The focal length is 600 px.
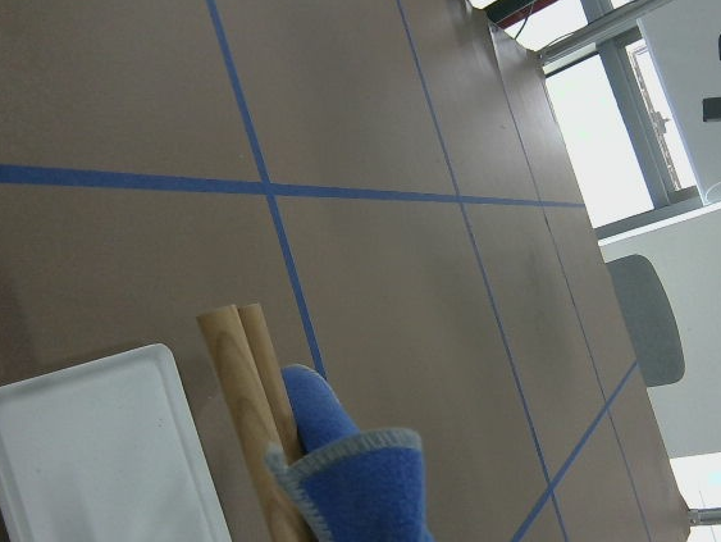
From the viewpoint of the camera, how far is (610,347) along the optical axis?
4.149 ft

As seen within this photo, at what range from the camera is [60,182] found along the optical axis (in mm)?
330

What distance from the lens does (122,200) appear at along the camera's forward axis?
36.0 centimetres

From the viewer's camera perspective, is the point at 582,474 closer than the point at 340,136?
No

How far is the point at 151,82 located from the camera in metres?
0.408

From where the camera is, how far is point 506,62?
4.111 feet

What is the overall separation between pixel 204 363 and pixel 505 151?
81.2cm

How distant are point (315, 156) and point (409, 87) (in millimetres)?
288

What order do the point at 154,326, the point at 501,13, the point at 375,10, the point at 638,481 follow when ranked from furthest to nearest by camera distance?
the point at 501,13
the point at 638,481
the point at 375,10
the point at 154,326

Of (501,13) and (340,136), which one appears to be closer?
(340,136)

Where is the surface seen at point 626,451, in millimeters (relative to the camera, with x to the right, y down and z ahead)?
(512, 347, 1139)

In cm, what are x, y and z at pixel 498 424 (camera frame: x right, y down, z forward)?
(16.4, 18.2, 70.4)

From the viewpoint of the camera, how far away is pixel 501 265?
2.842ft

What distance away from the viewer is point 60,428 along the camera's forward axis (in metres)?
0.289

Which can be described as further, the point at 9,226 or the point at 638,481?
the point at 638,481

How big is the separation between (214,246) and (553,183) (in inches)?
40.43

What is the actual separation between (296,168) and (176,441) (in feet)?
0.865

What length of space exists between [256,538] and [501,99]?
967 millimetres

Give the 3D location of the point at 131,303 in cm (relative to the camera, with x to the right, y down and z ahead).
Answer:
(-13.3, 1.9, 34.4)

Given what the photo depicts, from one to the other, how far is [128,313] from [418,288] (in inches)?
13.99

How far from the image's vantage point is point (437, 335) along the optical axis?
0.642 meters

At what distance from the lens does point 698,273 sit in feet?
7.662

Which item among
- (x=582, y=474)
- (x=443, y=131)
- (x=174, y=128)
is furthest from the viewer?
(x=582, y=474)
